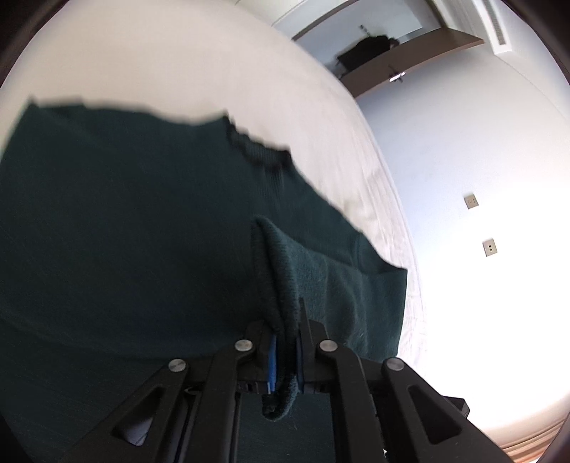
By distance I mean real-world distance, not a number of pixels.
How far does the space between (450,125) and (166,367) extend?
1.83m

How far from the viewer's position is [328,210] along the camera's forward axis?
0.27 metres

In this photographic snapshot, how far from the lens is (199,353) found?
0.11 metres

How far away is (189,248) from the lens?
0.12m

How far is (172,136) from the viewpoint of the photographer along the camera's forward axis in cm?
14.6

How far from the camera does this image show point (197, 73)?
8.21 inches

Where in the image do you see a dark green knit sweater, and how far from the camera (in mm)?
(107, 214), 92 mm

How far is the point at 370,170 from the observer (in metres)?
0.55

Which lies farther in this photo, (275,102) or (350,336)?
(275,102)

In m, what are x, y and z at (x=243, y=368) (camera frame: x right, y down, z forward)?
(-0.015, 0.045, 0.071)

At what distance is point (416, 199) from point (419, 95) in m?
0.98

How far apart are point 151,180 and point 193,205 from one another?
0.04 m

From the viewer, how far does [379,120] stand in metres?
1.50

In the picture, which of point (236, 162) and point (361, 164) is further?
point (361, 164)

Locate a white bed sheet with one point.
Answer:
(178, 53)

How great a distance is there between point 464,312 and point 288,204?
50.50 inches

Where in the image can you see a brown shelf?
(410, 57)

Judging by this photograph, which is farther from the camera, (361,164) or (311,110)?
(361,164)

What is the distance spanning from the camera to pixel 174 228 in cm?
12.0

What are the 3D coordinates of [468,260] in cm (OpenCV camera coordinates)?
(104.7, 8.5, 92.1)
